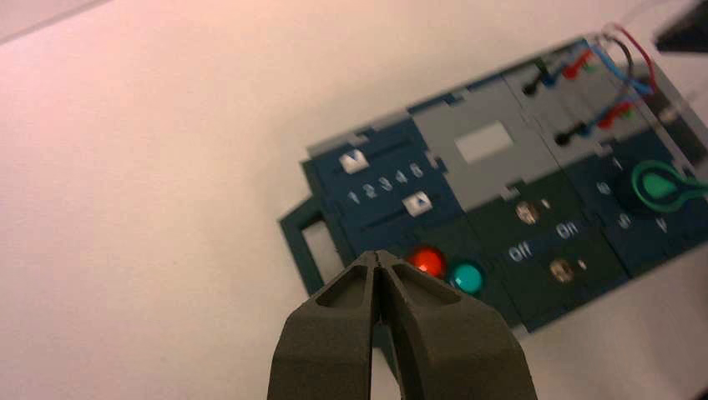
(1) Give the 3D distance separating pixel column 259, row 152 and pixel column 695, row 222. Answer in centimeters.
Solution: Approximately 42.0 cm.
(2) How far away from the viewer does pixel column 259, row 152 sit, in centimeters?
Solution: 41.4 cm, roughly.
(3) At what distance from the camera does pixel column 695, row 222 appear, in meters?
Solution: Estimated at 0.304 m.
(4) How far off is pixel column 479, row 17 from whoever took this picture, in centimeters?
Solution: I'd say 46.6 cm.
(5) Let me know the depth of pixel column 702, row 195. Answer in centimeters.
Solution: It's about 30.9 cm away.
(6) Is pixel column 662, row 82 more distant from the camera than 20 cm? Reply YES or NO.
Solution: YES.
